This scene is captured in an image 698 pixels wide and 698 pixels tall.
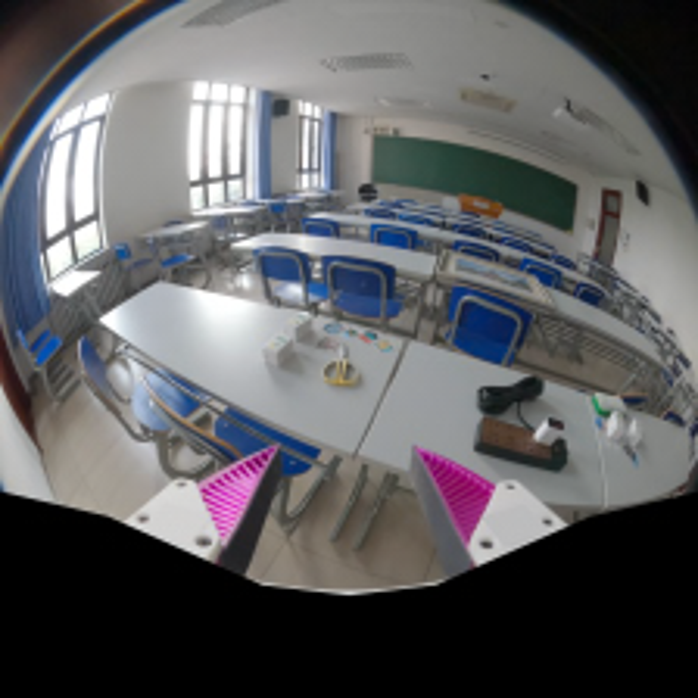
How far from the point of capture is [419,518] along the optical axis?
1033 millimetres

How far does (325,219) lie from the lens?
210.1cm

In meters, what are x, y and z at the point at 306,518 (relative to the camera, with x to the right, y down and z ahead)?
(-0.187, 0.752, 1.021)

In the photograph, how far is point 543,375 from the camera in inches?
71.20

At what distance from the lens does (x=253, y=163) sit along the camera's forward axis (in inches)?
145.57

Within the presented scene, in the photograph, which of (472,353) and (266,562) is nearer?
(266,562)

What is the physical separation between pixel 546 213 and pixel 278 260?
706.4 centimetres

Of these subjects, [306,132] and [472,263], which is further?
[306,132]

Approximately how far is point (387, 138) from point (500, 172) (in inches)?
115.78

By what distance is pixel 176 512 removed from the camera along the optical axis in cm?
6.8

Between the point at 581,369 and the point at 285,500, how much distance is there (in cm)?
274.6

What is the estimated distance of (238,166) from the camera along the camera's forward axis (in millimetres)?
3669

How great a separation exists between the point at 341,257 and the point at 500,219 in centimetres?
638.9

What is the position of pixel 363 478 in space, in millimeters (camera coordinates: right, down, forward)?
(61, 584, 1125)

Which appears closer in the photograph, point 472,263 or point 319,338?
point 319,338

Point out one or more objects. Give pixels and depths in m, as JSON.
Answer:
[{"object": "dark charger block", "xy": [521, 447], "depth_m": 0.424}, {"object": "light grey counter", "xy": [235, 338], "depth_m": 0.734}, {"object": "chairs", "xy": [363, 288], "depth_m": 1.337}]

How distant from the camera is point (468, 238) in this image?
211.1 centimetres

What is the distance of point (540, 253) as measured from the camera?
2.279 metres
